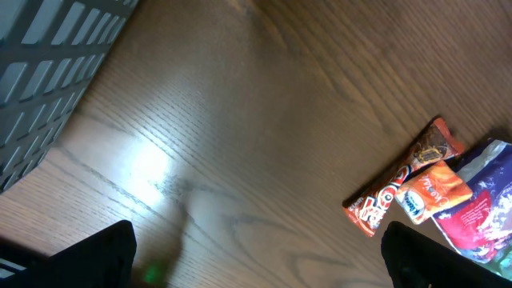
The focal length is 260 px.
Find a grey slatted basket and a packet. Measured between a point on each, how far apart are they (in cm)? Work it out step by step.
Grey slatted basket: pixel (59, 33), depth ≈ 13.6 cm
Packet: pixel (434, 147), depth ≈ 32.4 cm
Offset across the image ≈ 33.4 cm
Depth offset = 32.4 - 13.6 = 18.8 cm
Straight-line distance = √(offset across the image² + depth offset²) = √(33.4² + 18.8²) = 38.3 cm
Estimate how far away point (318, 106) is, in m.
0.318
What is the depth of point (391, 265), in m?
0.089
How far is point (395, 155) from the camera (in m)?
0.352
